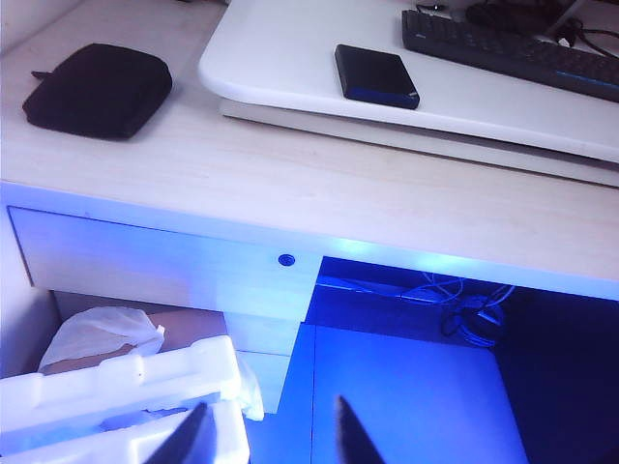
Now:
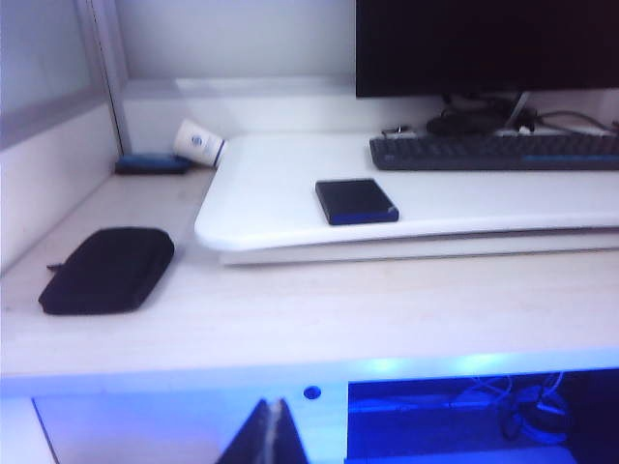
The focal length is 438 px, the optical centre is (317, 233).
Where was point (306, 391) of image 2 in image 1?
[280, 257]
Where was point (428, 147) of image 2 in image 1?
[464, 35]
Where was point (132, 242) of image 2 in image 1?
[128, 66]
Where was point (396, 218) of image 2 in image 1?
[414, 106]
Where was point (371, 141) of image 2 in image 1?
[404, 13]
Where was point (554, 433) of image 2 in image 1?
[486, 338]
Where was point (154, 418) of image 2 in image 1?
[130, 250]
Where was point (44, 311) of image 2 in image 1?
[28, 120]
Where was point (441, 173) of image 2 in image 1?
[469, 68]
